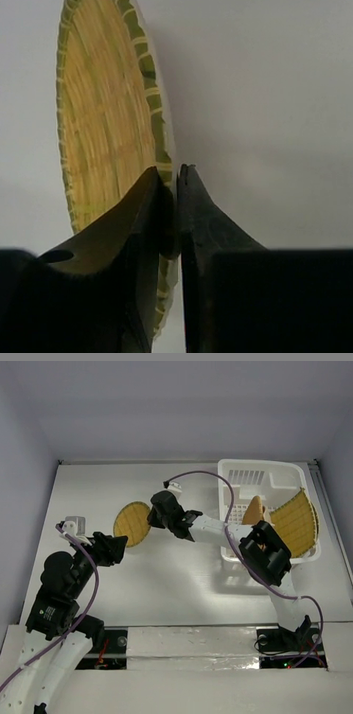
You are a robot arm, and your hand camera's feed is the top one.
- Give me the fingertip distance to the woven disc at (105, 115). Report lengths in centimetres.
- Roughly 6.3 cm.
